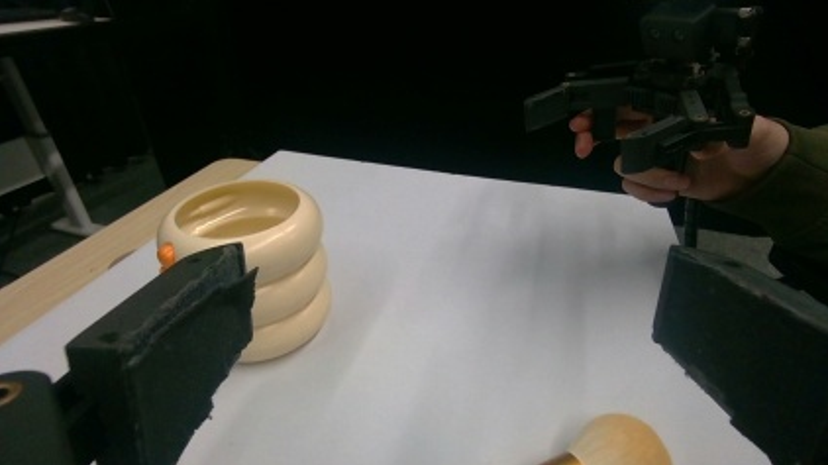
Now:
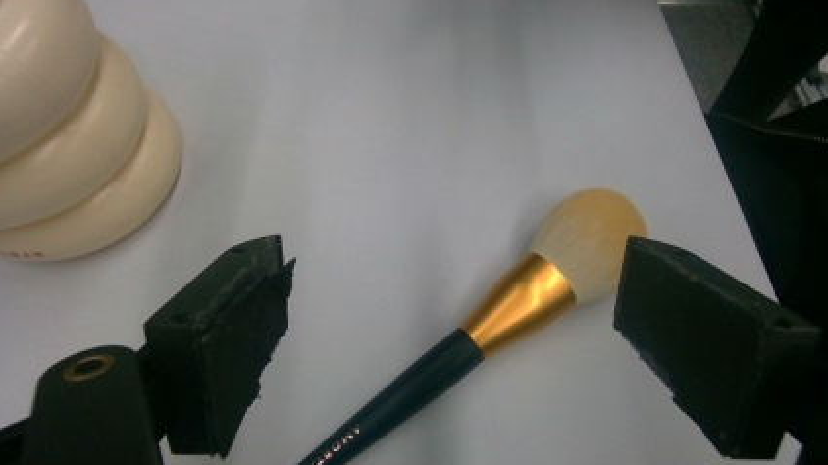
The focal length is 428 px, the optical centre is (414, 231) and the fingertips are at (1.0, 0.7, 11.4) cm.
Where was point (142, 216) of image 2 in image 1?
[289, 347]
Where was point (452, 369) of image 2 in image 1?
out of view
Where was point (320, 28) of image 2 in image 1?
[441, 261]
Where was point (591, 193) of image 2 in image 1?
[619, 416]
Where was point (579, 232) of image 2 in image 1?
[606, 442]
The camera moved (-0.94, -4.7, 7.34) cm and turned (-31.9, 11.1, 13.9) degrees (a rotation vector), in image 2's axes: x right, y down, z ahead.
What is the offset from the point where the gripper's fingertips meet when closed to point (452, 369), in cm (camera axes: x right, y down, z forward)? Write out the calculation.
Same point in image 1: out of view, so can't triangulate
Depth ~ 17.1 cm
Right of the camera = (x - centre x) * depth / focal length = (452 - 414) * 17.1 / 428 = 1.5 cm
Down from the camera = (y - centre y) * depth / focal length = (369 - 231) * 17.1 / 428 = 5.5 cm
From the fingertips = (right, down, depth) - fingertips = (1.5, 5.5, 17.1) - (1.0, 0.7, 11.4) = (0.5, 4.8, 5.7) cm
Between the fingers? no
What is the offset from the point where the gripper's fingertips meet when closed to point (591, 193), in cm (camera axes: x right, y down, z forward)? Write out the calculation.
Same point in image 1: (619, 416)
Lens distortion: small
Corrected for the turn = (619, 416) rotated by (31.9, -11.1, -13.9) degrees = (523, 126)
Shift in x = 523 - 591 = -68 px
Pixels from centre = 523 - 414 = 109 px
Depth = (focal length * move right - pixels from centre * move ahead) / shift = (428 * (-0.94) - 109 * 7.34) / (-68) = (-402.32 - 800.06) / (-68) = -1202.38 / (-68) = 17.7 cm
Right of the camera = (x - centre x) * depth / focal length = (591 - 414) * 17.7 / 428 = 7.3 cm
Down from the camera = (y - centre y) * depth / focal length = (193 - 231) * 17.7 / 428 = -1.6 cm
From the fingertips = (right, down, depth) - fingertips = (7.3, -1.6, 17.7) - (1.0, 0.7, 11.4) = (6.3, -2.3, 6.3) cm
Between the fingers? no
